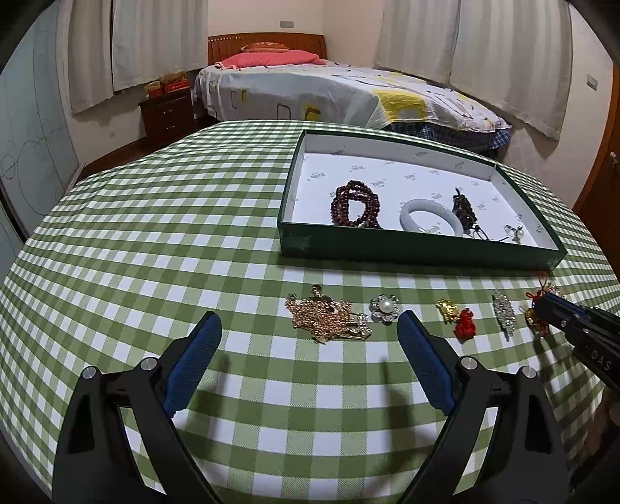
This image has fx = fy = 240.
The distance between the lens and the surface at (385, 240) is 16.6 centimetres.
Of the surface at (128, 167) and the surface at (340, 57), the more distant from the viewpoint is the surface at (340, 57).
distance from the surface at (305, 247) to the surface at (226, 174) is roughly 17.4 centimetres
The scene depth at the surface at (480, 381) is 5.7 centimetres.
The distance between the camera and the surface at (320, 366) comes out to 13.0 centimetres.
